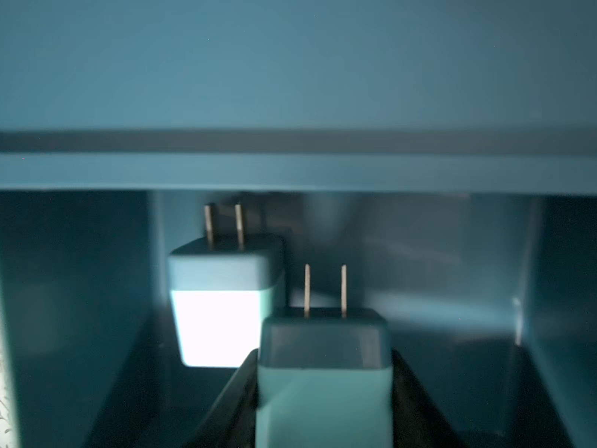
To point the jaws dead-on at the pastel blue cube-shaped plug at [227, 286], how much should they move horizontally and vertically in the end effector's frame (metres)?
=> 0.038 to the left, 0.026 up
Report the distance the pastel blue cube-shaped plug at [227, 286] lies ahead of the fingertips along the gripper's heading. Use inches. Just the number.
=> 0.4
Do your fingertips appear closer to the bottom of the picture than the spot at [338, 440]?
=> no
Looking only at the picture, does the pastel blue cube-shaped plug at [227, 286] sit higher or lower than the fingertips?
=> higher
